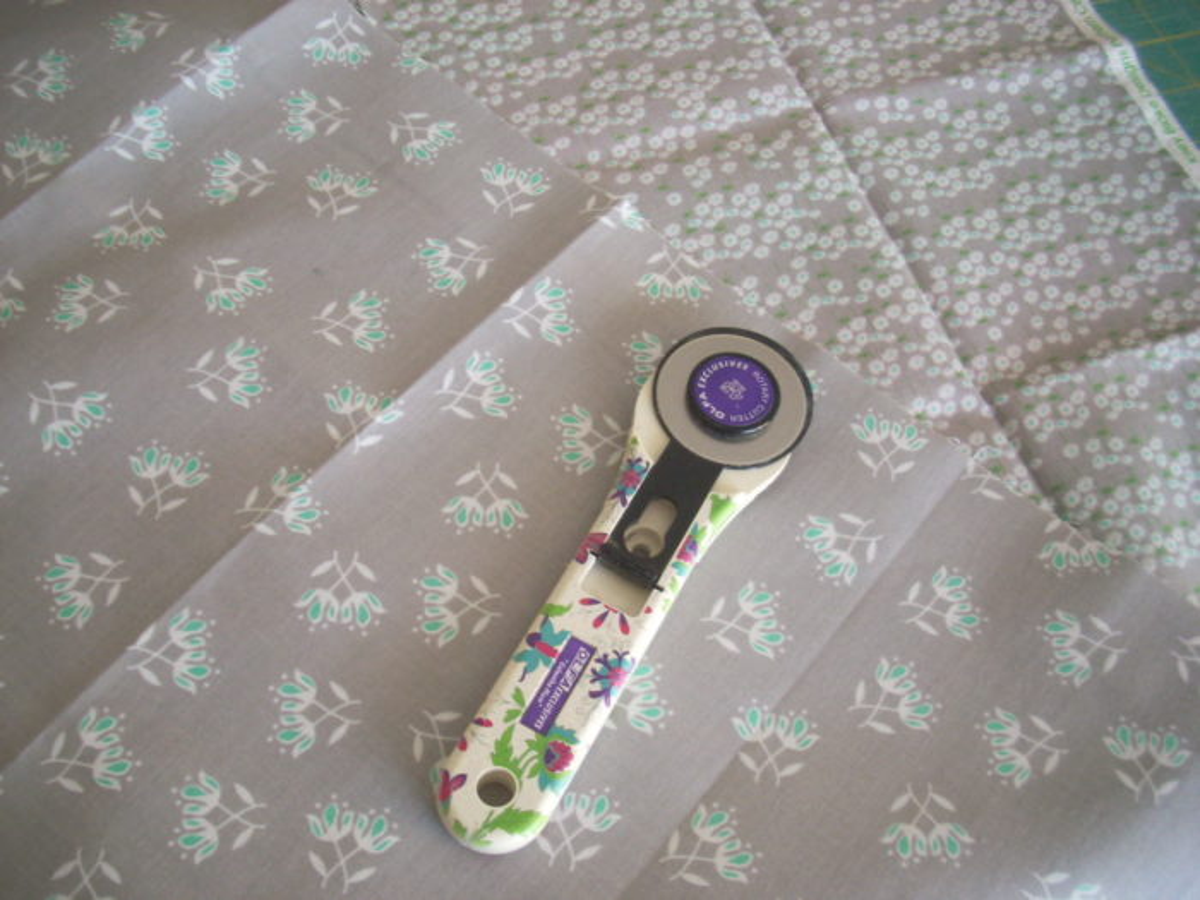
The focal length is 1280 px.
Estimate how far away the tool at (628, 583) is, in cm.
35.8
